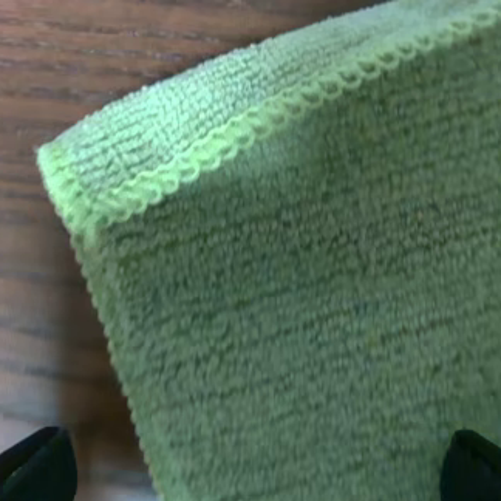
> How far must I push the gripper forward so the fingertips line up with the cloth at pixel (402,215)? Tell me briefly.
Around 1.4 cm forward.
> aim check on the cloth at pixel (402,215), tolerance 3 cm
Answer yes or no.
no
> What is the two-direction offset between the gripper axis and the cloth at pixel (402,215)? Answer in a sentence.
Shift 2.7 cm right and 4.3 cm up.
